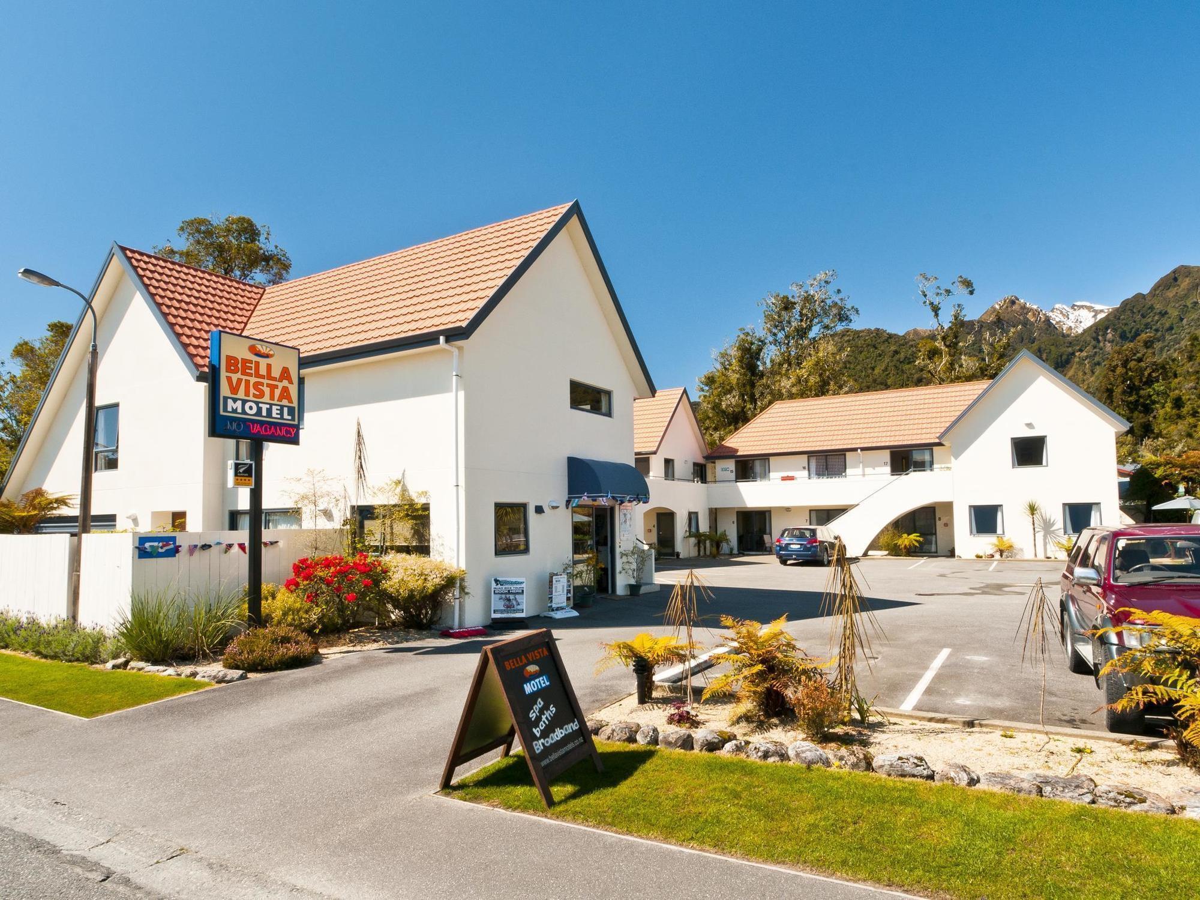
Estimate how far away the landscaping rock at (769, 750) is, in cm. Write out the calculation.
Opposite edges: (746, 751), (787, 751)
Real size ≈ 37.4 cm
Apparent size = 787 - 746 = 41 px
Focal length ≈ 750 px
Distance from the camera = focal length · real size / apparent size = 750 · 37.4 / 41 = 684.1 cm
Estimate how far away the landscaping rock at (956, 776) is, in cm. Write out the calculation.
Opposite edges: (934, 773), (978, 780)
Real size ≈ 36.9 cm
Apparent size = √((978 - 934)² + (780 - 773)²) = 45 px
Distance from the camera = focal length · real size / apparent size = 750 · 36.9 / 45 = 615.0 cm
